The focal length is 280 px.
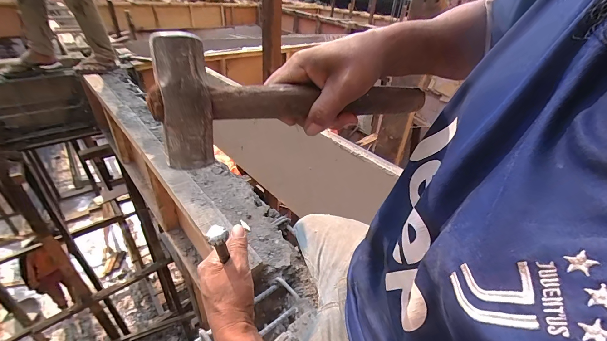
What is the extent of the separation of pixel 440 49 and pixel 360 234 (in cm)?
38.5

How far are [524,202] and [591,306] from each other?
0.167 feet

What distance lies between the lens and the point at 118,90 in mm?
1365

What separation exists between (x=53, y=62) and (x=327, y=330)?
77.12 inches

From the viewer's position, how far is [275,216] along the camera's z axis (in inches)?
29.42

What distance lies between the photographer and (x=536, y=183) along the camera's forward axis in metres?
0.148

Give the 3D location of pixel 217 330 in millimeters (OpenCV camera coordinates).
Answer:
(-93, 173, 303)

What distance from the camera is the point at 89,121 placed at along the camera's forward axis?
1.730 meters

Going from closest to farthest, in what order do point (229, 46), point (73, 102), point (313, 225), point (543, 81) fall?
1. point (543, 81)
2. point (313, 225)
3. point (73, 102)
4. point (229, 46)

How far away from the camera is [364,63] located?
0.853 ft

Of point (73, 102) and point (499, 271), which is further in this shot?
point (73, 102)

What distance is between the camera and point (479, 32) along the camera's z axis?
1.131 feet

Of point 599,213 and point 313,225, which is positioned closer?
point 599,213

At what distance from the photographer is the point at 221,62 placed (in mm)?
1946

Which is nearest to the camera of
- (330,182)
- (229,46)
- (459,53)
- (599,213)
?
(599,213)

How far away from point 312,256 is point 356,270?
0.302 meters

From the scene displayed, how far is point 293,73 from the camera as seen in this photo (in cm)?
26.7

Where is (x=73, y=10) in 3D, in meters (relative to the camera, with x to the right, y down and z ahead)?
(-1.128, -0.785, 1.379)

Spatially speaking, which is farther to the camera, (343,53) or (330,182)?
(330,182)

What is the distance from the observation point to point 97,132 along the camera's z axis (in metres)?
1.786

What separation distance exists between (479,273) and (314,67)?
0.683 feet

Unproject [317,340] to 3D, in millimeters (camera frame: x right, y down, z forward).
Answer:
(21, 245, 405)

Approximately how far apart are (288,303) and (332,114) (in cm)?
48.0
